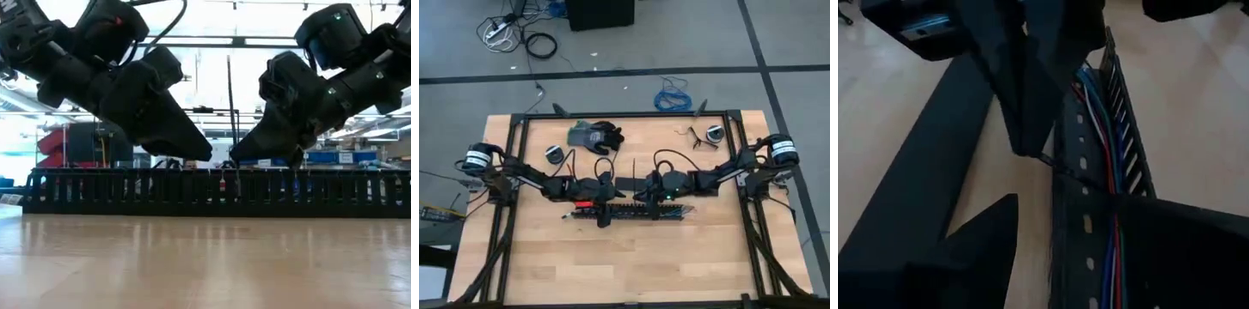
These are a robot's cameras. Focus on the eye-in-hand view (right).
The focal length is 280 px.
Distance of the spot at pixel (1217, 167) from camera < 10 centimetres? Nope.
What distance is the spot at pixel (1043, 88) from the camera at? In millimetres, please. 124 millimetres.
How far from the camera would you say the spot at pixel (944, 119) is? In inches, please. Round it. 9 inches.
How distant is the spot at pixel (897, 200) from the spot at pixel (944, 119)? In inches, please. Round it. 3 inches.
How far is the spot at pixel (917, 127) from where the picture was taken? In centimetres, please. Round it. 21 centimetres.
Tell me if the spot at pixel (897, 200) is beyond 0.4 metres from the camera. Nope.
